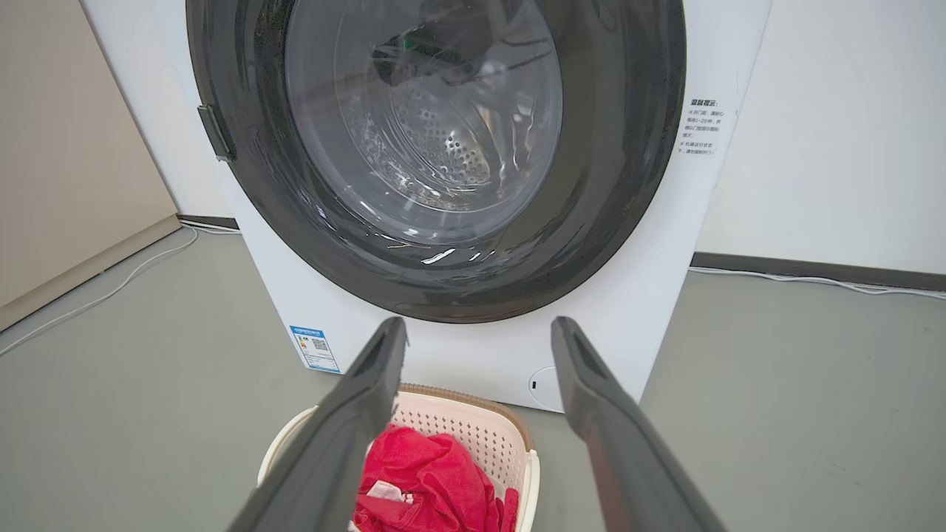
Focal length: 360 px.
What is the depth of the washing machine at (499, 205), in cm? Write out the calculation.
Actual size: about 63.2 cm
Edge pixels: (231, 205), (707, 205)
Size in pixels = 707 - 231 = 476 px
Depth = focal length * actual size / size in pixels = 360 * 63.2 / 476 = 47.8 cm
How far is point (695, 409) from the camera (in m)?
0.68
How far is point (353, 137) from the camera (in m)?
0.47
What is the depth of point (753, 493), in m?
0.54
